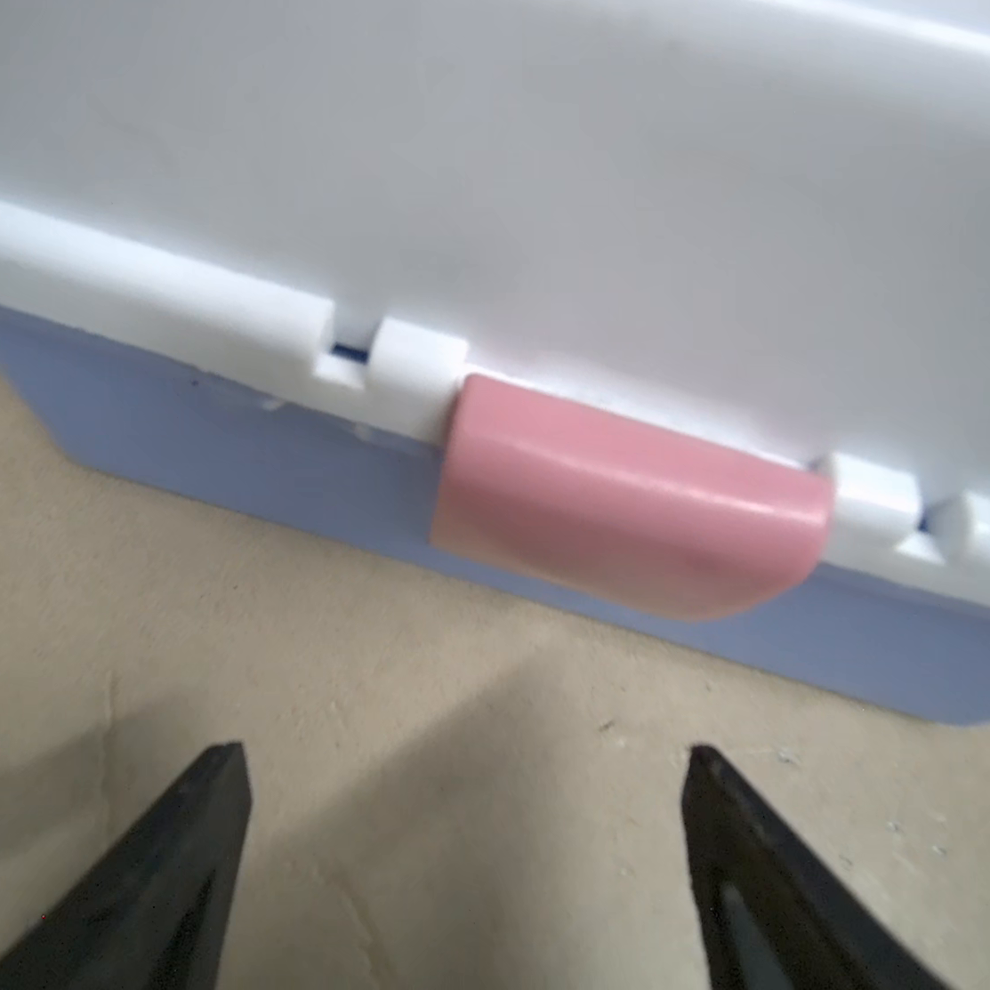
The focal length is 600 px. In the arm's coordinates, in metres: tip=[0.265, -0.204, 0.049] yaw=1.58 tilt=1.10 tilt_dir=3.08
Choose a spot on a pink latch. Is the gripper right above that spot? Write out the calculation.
Pink latch: pixel (629, 516)
Where the gripper would land: (432, 814)
Offset right in the picture ≈ 0.017 m
Offset up in the picture ≈ 0.023 m
Picture right, in the arm's axes = (cos(yaw), sin(yaw)) = (cos(1.58), sin(1.58)) = (-0.009, 1.000)
Picture up, in the arm's axes = (-sin(yaw), cos(yaw)) = (-1.000, -0.009)
Move = offset right * picture right + offset up * picture up = 0.017 * (-0.009, 1.000) + 0.023 * (-1.000, -0.009) = (-0.023, 0.017) m
Target = tip + move = (0.265, -0.204) + (-0.023, 0.017) = (0.242, -0.187) m
Length of the move = sqrt((-0.023)^2 + 0.017^2) = 0.029 m
Lined up (within 0.02 m)? 0.029 >= 0.02, so no
